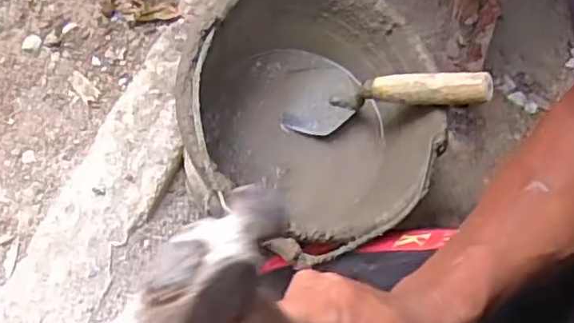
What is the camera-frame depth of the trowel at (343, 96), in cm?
67.4
